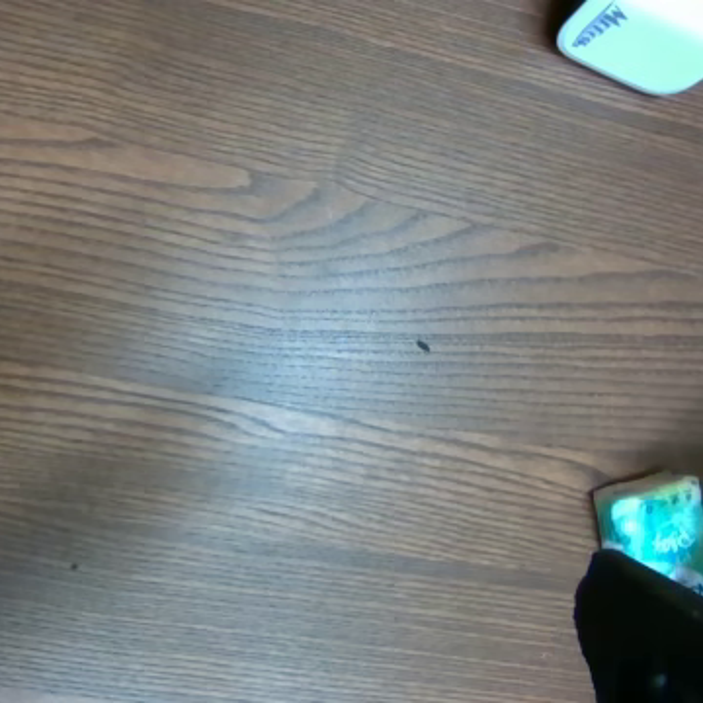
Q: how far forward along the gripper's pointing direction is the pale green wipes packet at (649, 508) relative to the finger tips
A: 0.202 m ahead.
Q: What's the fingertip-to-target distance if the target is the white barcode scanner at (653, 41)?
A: Looks like 0.384 m.
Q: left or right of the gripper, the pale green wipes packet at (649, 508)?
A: Right.
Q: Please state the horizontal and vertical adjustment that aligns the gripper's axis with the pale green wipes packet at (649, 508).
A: Shift 0.207 m right and 0.155 m down.
